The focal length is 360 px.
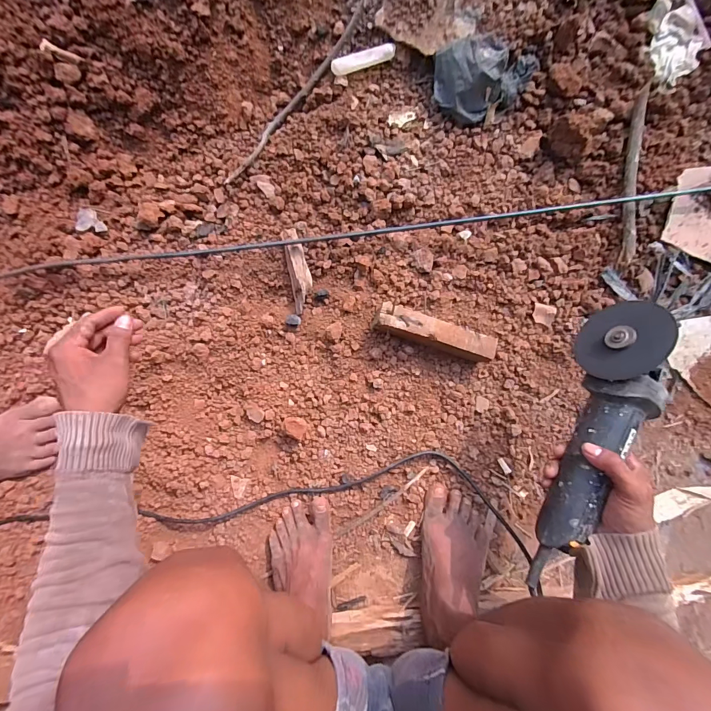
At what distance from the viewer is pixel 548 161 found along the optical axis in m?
0.613

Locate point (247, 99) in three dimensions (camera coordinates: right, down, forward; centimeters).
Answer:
(-18.1, -42.8, 60.8)

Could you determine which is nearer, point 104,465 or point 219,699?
point 219,699

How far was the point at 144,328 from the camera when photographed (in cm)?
59.1

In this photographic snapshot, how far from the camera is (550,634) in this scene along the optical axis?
21.9 centimetres

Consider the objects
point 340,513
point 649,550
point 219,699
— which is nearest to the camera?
point 219,699

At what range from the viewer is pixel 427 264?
23.25 inches

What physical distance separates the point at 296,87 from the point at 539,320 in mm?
555

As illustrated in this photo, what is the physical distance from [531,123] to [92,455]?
77.9 cm

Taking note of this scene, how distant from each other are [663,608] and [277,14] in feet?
3.000

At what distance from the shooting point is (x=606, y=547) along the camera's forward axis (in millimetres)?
381

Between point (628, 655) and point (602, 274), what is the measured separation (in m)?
0.561

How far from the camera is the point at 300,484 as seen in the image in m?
0.587

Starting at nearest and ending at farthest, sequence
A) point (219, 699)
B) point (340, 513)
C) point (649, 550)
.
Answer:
point (219, 699) → point (649, 550) → point (340, 513)

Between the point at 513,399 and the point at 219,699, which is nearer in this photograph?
the point at 219,699

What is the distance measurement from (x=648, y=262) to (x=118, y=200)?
87.1 centimetres

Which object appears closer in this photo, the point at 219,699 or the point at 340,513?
the point at 219,699

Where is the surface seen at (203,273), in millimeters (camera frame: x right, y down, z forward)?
(-248, -133, 593)

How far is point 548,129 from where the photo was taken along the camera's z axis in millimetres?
606

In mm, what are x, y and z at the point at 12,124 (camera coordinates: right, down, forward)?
(-532, -358, 565)

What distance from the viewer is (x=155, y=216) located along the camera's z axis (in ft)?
1.925

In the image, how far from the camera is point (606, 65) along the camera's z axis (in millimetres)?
596

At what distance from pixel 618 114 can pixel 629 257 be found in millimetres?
237
